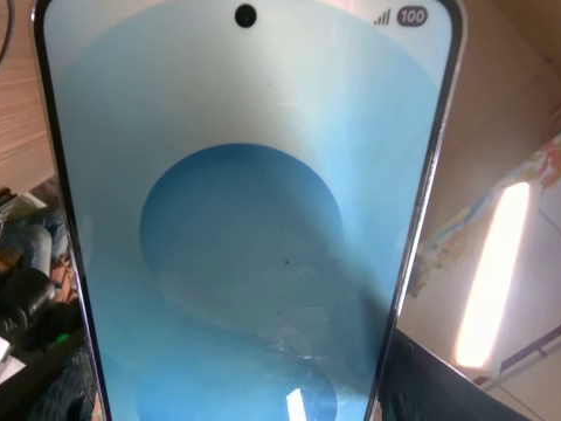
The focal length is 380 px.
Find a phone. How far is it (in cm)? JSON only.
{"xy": [246, 111], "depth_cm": 6.8}
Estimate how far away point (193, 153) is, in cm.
7.0
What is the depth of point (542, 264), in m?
2.793
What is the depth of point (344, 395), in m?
0.091
